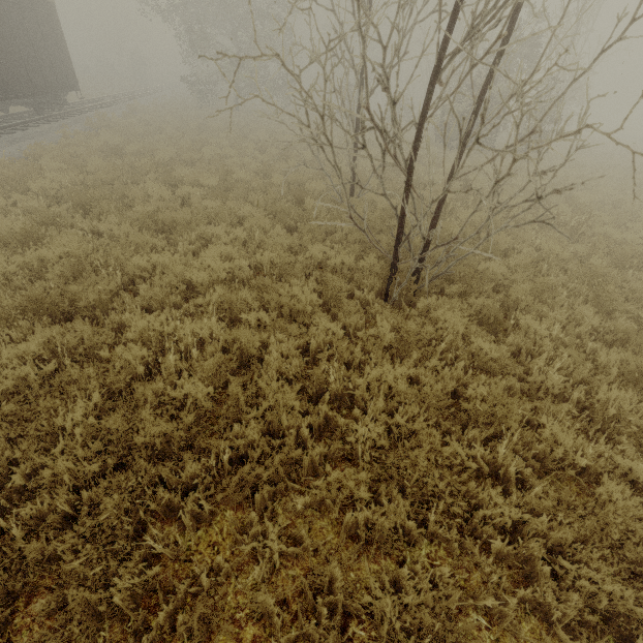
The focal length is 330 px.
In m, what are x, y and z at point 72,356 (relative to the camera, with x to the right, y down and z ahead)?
(-3.18, 0.44, 4.22)

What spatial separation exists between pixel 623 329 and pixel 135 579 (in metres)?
7.06

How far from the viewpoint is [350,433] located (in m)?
3.60

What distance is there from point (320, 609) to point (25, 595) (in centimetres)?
223

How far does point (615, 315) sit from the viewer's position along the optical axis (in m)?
5.78

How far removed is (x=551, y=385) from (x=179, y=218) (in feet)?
24.3

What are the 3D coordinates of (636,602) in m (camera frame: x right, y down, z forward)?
(2.31, 2.06, 2.43)

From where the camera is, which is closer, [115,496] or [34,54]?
[115,496]

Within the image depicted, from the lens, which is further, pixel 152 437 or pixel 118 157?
pixel 118 157

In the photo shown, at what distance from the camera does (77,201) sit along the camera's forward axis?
7.69 metres

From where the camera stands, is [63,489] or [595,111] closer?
[63,489]

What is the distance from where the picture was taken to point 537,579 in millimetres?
2640

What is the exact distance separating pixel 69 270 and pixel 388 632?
649cm

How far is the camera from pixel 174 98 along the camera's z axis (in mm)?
33411

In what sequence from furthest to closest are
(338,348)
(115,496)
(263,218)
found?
(263,218)
(338,348)
(115,496)

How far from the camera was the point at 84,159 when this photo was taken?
12.1 m

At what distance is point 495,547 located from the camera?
2.75 metres

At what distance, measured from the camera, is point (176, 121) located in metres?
20.1

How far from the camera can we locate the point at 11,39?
12969 millimetres

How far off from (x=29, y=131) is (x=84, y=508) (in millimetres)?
17866

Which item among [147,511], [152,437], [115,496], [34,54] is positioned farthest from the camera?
[34,54]

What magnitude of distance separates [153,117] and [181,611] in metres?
26.8
